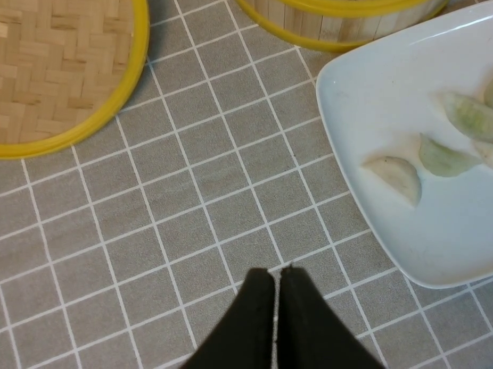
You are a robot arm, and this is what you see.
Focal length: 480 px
[request] What distance is there between the whitish dumpling seen at x=393, y=168 and the basket seen at x=329, y=18? Report lengths in inches. Just the number.
[reply] 5.7
[request] Give your best guess for how wide the whitish dumpling seen at x=393, y=168 is. Report lengths in inches. Just the number.
[reply] 1.0
[request] How much distance separates the camera from the whitish dumpling seen at x=393, y=168? Report lengths in inches. Just the number.
[reply] 16.8
[request] length the whitish dumpling seen at x=393, y=168 please
Report lengths in inches. Just the number.
[reply] 1.9
[request] Estimate the distance between the camera and the basket seen at x=329, y=18. Report lengths in inches. Just the number.
[reply] 16.9
